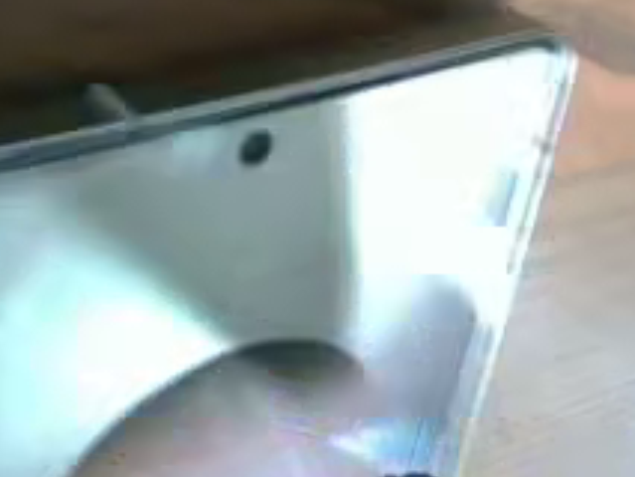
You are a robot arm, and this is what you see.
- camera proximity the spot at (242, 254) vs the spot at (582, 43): the spot at (242, 254)
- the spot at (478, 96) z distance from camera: 10.4 centimeters
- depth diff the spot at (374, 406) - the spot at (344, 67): 2.5 centimeters
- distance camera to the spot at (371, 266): 10.5 centimeters
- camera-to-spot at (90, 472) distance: 9.5 centimeters
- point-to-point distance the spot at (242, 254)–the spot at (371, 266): 1.8 centimeters
